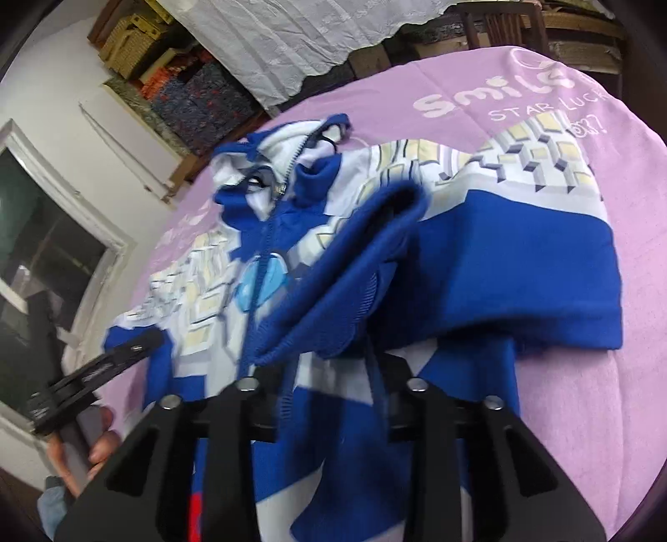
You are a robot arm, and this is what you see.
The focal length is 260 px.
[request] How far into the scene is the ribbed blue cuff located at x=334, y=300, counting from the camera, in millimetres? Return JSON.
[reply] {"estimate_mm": 70}
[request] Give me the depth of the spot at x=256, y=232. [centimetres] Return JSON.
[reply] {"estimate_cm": 25}
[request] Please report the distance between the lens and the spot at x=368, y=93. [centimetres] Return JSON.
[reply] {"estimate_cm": 35}
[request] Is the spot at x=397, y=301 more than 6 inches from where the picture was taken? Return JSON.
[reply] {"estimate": false}
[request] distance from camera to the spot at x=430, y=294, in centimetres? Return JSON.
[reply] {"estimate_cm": 11}
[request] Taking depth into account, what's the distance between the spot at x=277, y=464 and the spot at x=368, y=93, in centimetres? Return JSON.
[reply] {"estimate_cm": 49}
